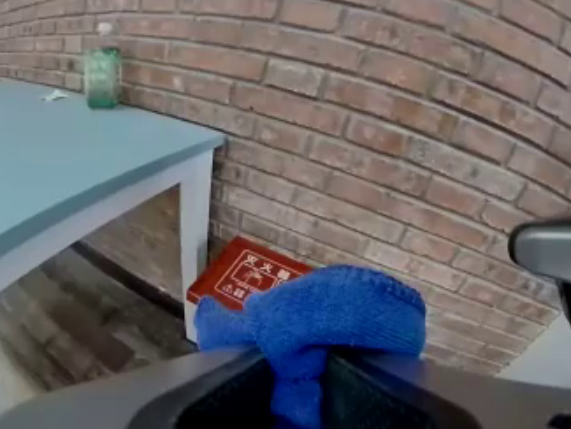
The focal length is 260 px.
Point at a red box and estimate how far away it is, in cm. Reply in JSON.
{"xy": [248, 276], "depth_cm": 52.9}
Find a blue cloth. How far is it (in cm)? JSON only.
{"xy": [318, 329], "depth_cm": 8.5}
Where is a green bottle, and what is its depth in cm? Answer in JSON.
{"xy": [104, 71], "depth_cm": 48.4}
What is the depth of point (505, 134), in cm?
39.7
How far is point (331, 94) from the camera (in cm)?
46.6
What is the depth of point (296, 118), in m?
0.505
